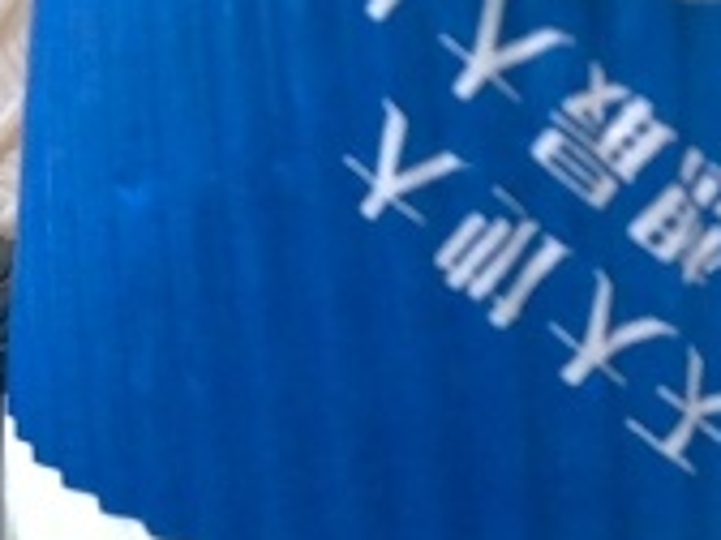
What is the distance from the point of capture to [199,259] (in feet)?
0.171

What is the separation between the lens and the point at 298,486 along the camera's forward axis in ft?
0.172

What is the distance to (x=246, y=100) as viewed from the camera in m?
0.049

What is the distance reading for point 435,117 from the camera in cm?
4.7

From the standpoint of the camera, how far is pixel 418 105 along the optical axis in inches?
1.85

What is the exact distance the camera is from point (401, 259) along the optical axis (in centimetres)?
4.9

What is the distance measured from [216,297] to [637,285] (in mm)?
23

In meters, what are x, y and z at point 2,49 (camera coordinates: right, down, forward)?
(-0.061, -0.037, 0.159)

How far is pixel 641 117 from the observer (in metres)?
0.047

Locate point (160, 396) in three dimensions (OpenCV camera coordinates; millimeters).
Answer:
(-12, 7, 55)

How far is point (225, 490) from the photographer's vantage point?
0.054 m

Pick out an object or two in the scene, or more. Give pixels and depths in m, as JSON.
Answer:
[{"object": "cup", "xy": [465, 289], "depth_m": 0.048}]

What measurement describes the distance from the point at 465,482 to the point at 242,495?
0.043 feet

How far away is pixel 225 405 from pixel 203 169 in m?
0.013
